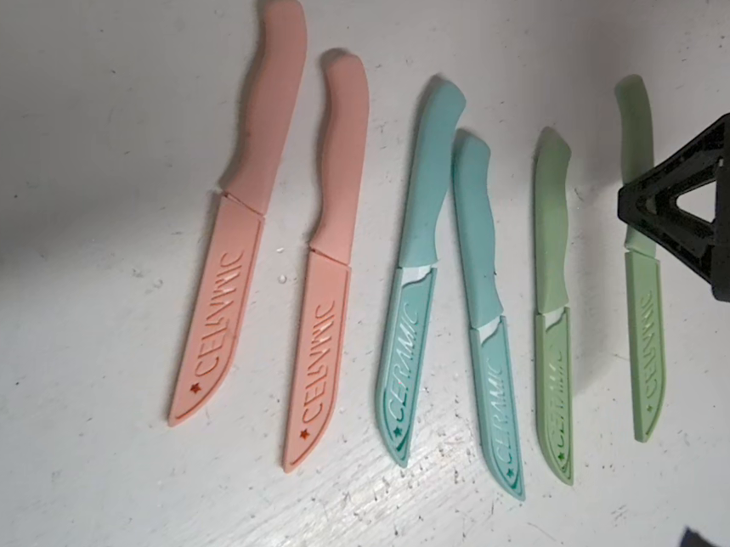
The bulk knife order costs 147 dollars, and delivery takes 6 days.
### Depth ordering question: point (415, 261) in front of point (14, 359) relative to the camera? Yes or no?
No

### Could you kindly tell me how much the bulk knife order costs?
147 dollars

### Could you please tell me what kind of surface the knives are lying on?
A plain white surface

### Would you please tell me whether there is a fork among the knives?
No, there isn't

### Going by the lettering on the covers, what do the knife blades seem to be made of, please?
Ceramic

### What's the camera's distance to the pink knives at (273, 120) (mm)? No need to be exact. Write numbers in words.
Two hundred forty-nine millimetres

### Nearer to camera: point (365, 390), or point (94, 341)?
Point (94, 341)

